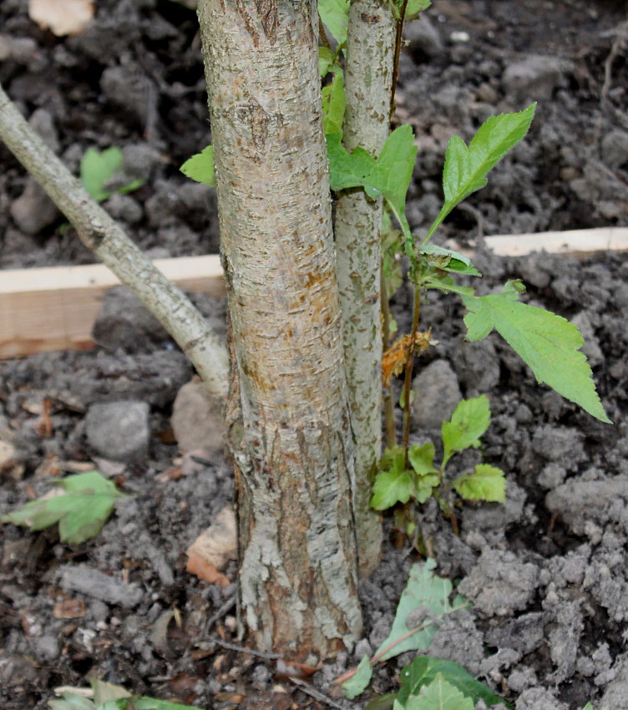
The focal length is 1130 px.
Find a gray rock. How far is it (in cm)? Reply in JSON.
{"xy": [99, 585], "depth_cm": 61.5}
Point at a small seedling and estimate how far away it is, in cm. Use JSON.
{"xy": [433, 477], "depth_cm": 56.6}
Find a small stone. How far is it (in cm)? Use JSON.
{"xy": [196, 418], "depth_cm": 69.2}
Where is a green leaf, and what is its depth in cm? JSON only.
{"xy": [538, 343], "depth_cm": 46.3}
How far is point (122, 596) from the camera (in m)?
0.612
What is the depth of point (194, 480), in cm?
66.1
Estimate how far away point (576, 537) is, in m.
0.601
